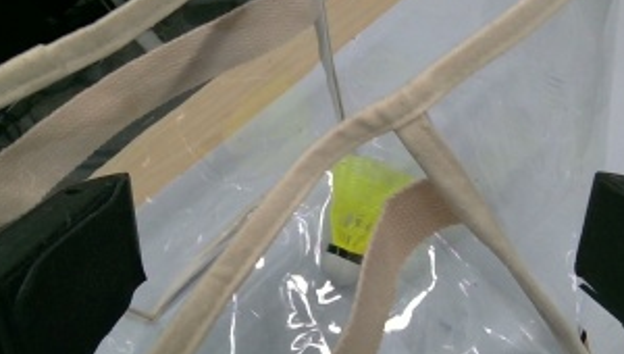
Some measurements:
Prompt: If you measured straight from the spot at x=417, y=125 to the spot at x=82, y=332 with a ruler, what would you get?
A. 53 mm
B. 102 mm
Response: B

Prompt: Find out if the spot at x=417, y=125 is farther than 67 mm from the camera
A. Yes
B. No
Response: A

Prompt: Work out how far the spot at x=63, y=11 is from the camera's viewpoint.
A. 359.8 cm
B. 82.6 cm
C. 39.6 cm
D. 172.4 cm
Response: D

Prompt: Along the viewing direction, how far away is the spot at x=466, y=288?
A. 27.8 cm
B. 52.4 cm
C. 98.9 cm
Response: A

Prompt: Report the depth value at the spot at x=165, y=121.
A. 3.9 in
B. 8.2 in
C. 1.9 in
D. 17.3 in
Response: D

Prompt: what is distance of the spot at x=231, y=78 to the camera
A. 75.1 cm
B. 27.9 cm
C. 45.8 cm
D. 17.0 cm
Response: C

